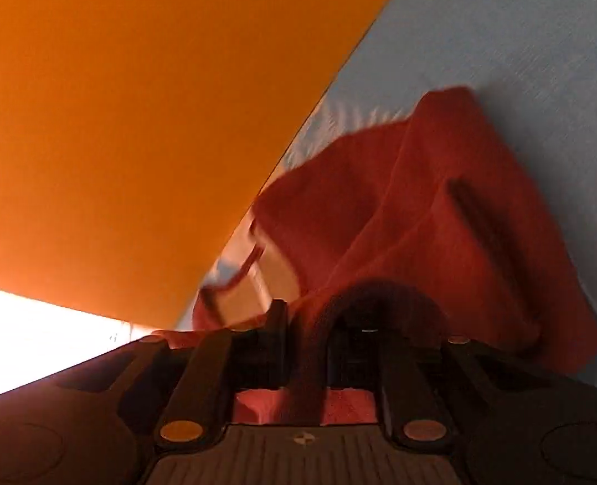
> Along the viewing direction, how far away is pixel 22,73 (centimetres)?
Looks like 24.4 centimetres.
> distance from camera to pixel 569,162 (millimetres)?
Around 184 millimetres.
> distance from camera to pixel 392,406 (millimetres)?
Its depth is about 65 millimetres.
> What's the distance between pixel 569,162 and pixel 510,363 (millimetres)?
Straight line: 162 millimetres.
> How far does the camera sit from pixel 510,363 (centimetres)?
I'd say 7.7 centimetres.
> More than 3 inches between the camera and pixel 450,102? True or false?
True
